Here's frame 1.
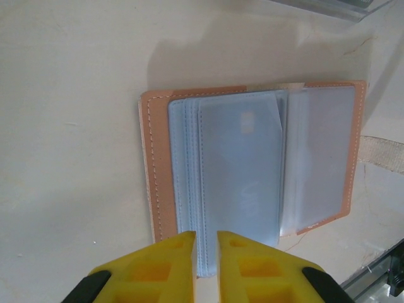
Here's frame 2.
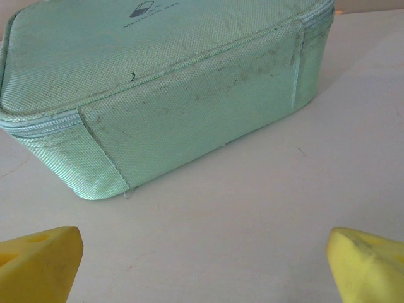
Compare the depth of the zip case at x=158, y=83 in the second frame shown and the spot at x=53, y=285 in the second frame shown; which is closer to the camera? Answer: The spot at x=53, y=285 in the second frame shown.
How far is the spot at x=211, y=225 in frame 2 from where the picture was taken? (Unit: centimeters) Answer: 17.5 cm.
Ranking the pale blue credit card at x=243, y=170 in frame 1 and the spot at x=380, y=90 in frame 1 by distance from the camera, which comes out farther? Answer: The spot at x=380, y=90 in frame 1.
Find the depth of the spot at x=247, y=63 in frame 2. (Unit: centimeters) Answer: 18.0 cm.
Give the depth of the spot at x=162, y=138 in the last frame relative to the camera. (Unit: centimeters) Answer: 18.4 cm.
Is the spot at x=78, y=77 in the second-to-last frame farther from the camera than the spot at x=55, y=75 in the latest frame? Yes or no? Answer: No.
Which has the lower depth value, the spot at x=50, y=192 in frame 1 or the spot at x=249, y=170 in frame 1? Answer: The spot at x=50, y=192 in frame 1.
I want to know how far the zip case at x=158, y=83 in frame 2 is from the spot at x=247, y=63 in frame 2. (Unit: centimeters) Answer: 6.8 cm.
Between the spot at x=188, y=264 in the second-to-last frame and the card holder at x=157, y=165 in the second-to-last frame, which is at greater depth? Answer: The card holder at x=157, y=165 in the second-to-last frame.
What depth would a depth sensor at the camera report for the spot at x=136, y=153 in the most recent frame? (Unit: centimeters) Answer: 18.2 cm.
